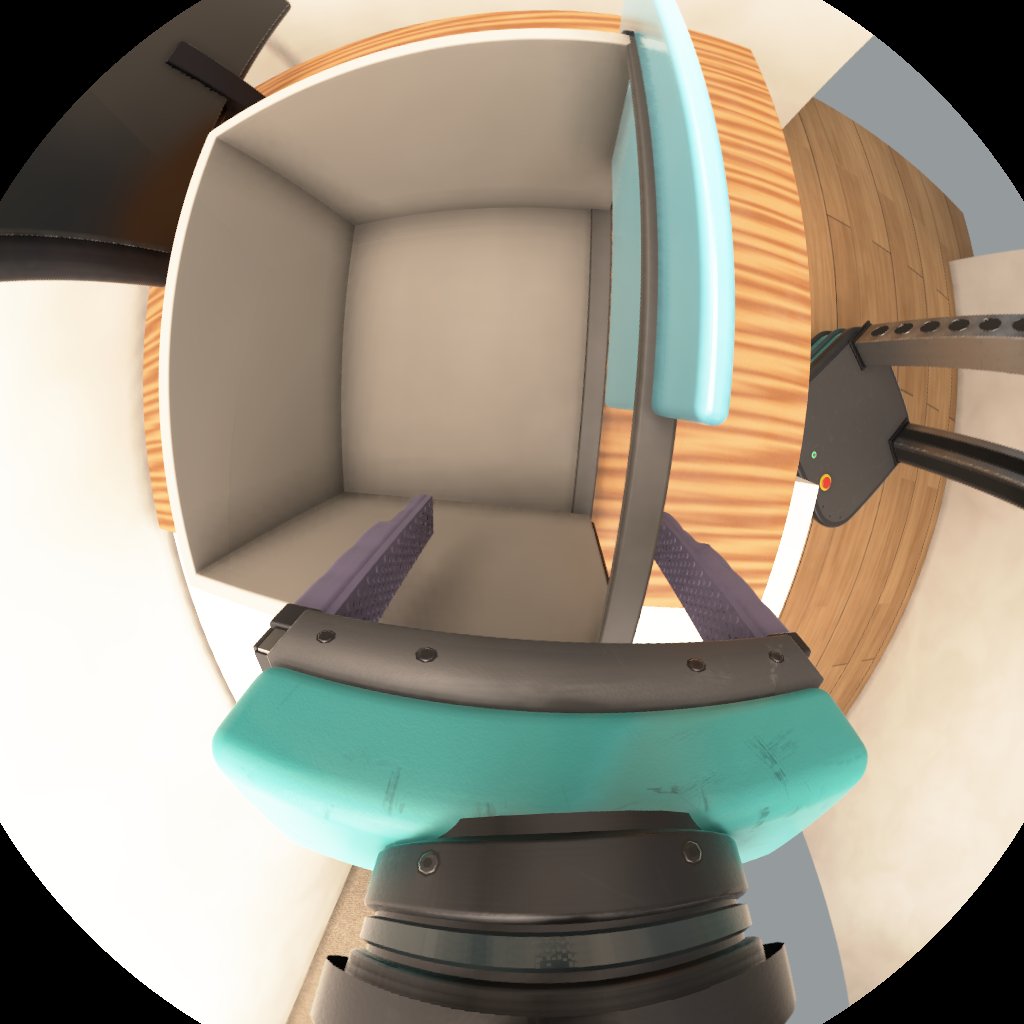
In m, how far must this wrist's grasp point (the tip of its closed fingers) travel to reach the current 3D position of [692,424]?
0.21

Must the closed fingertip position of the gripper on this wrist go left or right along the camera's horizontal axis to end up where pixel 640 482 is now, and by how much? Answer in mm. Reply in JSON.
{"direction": "right", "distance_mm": 29}

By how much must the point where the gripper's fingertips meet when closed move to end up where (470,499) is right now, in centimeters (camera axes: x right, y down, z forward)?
(-6.0, -1.9, 15.2)

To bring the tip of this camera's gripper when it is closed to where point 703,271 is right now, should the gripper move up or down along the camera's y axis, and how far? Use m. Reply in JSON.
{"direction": "up", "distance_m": 0.064}

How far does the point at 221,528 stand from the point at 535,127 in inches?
13.86

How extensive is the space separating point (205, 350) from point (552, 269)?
0.962 feet

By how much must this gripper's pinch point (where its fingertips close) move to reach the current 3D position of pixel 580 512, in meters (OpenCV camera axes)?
(0.048, -0.006, 0.137)

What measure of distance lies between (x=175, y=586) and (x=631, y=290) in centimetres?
91.5

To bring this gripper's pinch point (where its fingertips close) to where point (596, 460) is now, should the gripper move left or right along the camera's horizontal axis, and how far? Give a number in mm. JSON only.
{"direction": "right", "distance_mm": 60}

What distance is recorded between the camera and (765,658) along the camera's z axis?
6.7 centimetres

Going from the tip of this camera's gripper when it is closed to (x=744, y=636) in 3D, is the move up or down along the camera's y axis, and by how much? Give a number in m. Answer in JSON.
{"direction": "down", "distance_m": 0.035}

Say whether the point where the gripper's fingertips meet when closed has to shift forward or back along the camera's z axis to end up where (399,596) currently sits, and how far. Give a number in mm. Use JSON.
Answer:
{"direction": "back", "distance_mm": 20}

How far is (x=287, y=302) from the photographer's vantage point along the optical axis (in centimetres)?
22.5

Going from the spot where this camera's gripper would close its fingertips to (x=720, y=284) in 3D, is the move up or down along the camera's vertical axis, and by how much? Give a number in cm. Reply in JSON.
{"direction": "up", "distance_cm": 6.0}

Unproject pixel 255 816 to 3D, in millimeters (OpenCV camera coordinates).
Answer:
(-790, 938, 620)

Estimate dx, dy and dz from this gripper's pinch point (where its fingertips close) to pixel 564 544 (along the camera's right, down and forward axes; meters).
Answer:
(0.022, 0.019, 0.064)

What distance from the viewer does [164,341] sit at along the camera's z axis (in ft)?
0.42

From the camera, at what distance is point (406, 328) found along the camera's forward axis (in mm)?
313

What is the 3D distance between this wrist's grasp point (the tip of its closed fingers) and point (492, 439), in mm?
155

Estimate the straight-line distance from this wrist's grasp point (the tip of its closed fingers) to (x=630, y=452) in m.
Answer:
0.09
